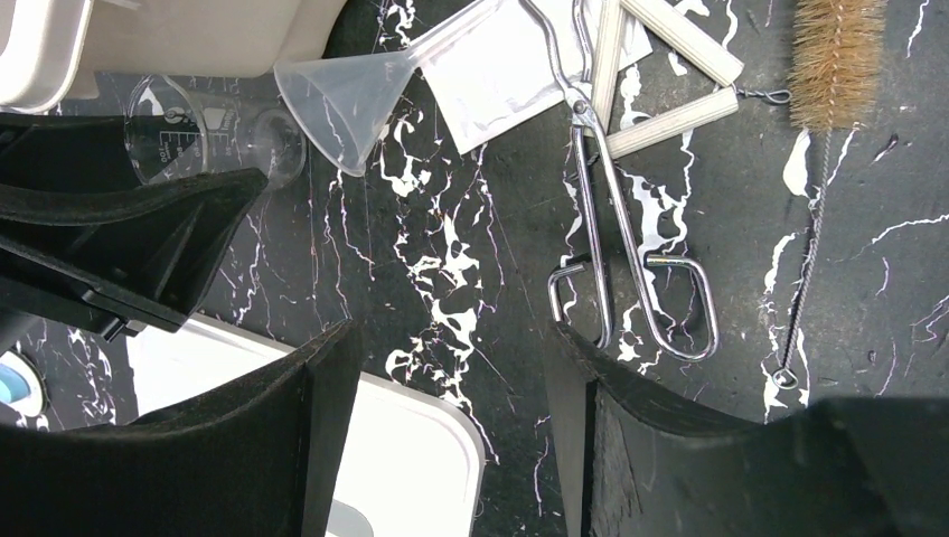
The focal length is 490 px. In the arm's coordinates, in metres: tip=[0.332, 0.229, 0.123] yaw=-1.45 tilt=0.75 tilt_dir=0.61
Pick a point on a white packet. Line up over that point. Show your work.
White packet: pixel (489, 77)
Spot straight below the gripper: (543, 263)
Offset right in the image: about -0.025 m
Offset up in the image: about 0.089 m
Image right, in the arm's axes = (cos(yaw), sin(yaw)) = (cos(-1.45), sin(-1.45)) = (0.121, -0.993)
Image up, in the arm's axes = (-sin(yaw), cos(yaw)) = (0.993, 0.121)
Move = offset right * image right + offset up * image up = -0.025 * (0.121, -0.993) + 0.089 * (0.993, 0.121) = (0.085, 0.036) m
Target = tip + move = (0.332, 0.229) + (0.085, 0.036) = (0.417, 0.265) m
Distance to move = sqrt(0.085^2 + 0.036^2) = 0.092 m
Lined up before moving (within 0.02 m)? 0.092 >= 0.02, so no
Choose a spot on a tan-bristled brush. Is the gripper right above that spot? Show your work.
Tan-bristled brush: pixel (838, 25)
Spot straight below the gripper: (543, 263)
Offset right in the image: about 0.107 m
Offset up in the image: about 0.096 m
Image right, in the arm's axes = (cos(yaw), sin(yaw)) = (cos(-1.45), sin(-1.45)) = (0.121, -0.993)
Image up, in the arm's axes = (-sin(yaw), cos(yaw)) = (0.993, 0.121)
Move = offset right * image right + offset up * image up = 0.107 * (0.121, -0.993) + 0.096 * (0.993, 0.121) = (0.108, -0.095) m
Target = tip + move = (0.332, 0.229) + (0.108, -0.095) = (0.440, 0.134) m
Distance to move = sqrt(0.108^2 + (-0.095)^2) = 0.144 m
Lined up (within 0.02 m)? 0.144 >= 0.02, so no
